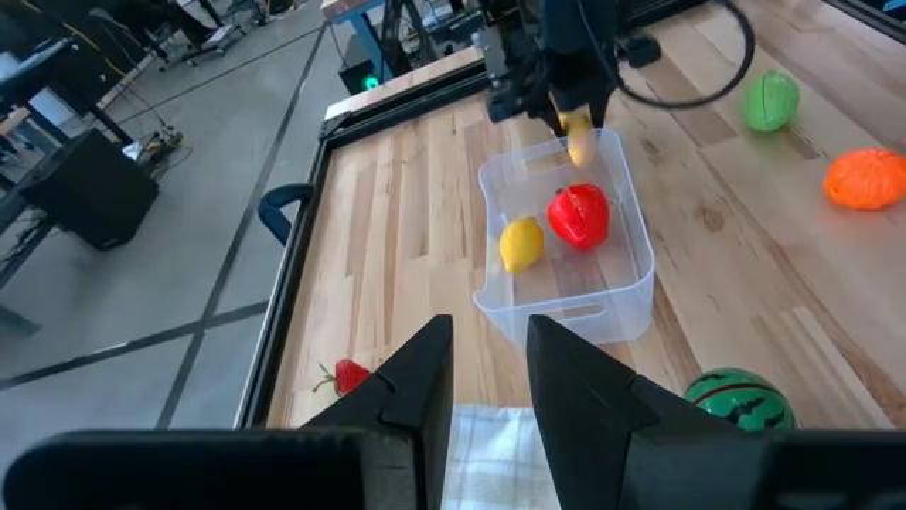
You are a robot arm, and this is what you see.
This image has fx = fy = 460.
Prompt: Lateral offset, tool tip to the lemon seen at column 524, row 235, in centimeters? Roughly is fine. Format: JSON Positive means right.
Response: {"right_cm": 6}

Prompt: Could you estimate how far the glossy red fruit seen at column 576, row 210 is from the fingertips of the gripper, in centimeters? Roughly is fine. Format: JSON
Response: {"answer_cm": 36}

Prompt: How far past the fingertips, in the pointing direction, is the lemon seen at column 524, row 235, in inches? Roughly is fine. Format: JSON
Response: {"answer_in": 14}

